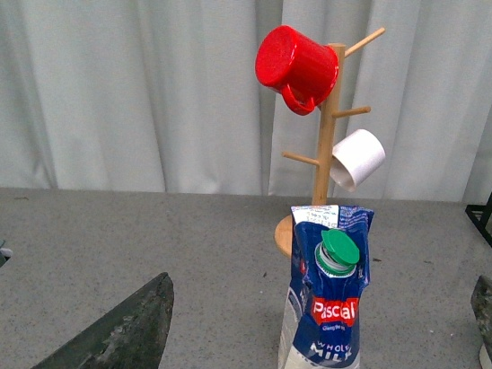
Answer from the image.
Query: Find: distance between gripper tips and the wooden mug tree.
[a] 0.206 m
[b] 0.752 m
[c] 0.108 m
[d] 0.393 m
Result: d
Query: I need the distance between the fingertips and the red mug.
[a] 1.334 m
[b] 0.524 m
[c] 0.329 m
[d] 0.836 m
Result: c
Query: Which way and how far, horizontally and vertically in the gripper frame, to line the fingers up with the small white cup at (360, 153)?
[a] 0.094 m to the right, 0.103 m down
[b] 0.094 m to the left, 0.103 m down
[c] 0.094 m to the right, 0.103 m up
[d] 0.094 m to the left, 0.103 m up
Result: a
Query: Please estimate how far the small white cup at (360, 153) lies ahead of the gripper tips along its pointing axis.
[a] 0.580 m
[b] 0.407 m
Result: b
